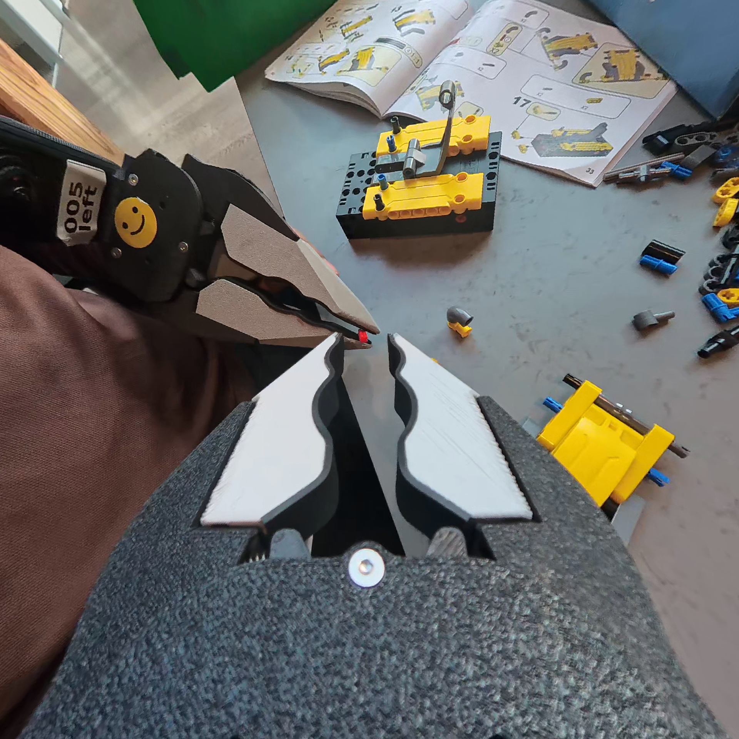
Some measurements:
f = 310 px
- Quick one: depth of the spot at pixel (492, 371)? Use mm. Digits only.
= 177
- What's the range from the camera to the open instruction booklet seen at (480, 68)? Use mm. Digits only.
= 239
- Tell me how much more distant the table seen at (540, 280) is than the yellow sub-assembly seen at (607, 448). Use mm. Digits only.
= 52
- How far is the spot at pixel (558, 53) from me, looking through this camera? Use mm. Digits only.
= 228
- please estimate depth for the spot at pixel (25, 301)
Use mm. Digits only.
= 196
